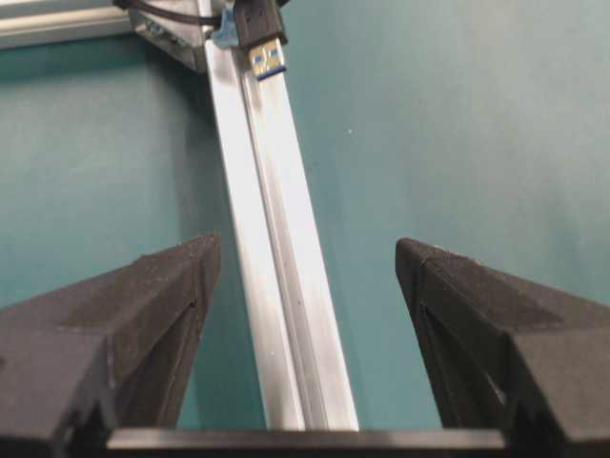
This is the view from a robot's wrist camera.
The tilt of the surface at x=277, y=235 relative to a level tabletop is 12°.
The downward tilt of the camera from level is 68°.
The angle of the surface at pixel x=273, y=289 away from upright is 79°.
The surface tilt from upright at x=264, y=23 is 71°.
